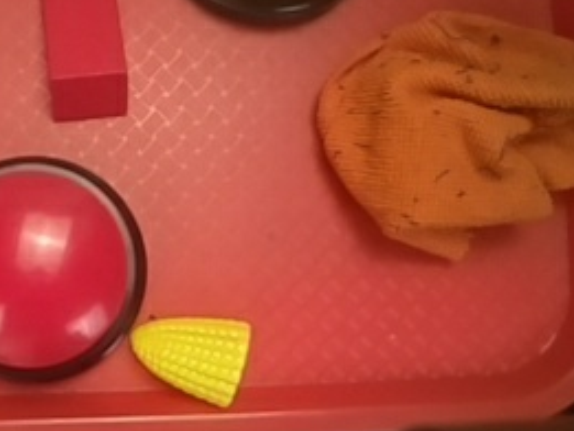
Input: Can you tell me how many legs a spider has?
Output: A spider has eight legs.
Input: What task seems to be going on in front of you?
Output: It's not clear from one photo, but it may be picking up or sorting assorted objects on a tray.
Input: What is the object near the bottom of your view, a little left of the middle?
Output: A yellow toy corn piece
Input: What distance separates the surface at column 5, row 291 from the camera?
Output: 23.7 centimeters
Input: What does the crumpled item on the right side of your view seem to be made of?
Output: Ribbed or woven fabric
